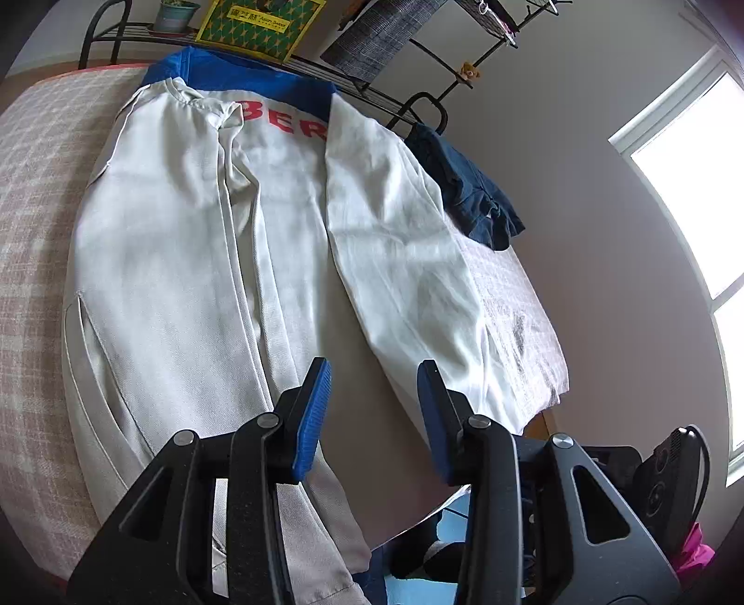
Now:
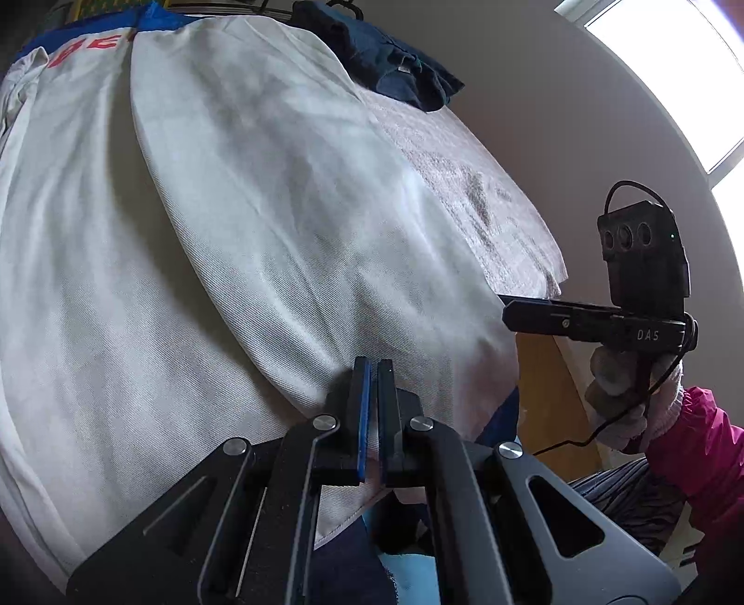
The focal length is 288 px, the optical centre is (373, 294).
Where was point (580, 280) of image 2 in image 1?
[582, 389]
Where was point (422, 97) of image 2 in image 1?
[494, 238]
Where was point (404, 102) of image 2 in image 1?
[483, 244]
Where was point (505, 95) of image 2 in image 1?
[551, 217]
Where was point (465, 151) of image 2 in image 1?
[515, 287]
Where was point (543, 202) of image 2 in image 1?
[563, 319]
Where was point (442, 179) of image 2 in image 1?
[502, 322]
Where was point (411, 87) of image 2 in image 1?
[489, 231]
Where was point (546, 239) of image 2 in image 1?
[558, 360]
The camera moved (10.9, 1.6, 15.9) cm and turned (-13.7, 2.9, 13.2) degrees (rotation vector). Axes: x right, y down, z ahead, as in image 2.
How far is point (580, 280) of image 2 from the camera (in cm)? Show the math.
Match in image 1: (582, 389)
Lens distortion: too large to triangulate
Depth by eye: about 89.6 cm
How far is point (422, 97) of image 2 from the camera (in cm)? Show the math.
Match in image 1: (494, 238)
Lens distortion: too large to triangulate
Depth by eye: about 39.7 cm
